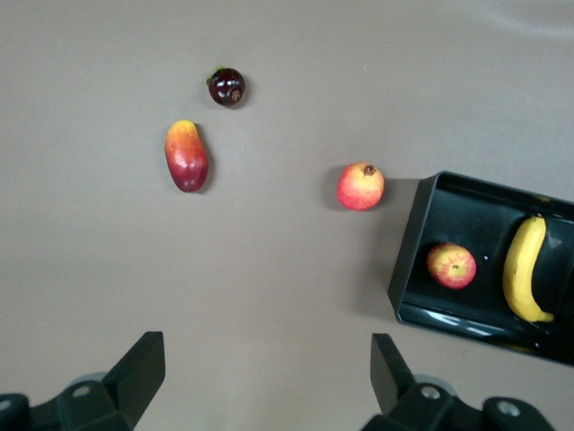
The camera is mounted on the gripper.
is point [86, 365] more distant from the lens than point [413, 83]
Yes
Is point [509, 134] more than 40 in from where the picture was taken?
No
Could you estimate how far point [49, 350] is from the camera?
Around 27.2 in
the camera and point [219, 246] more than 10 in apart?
Yes
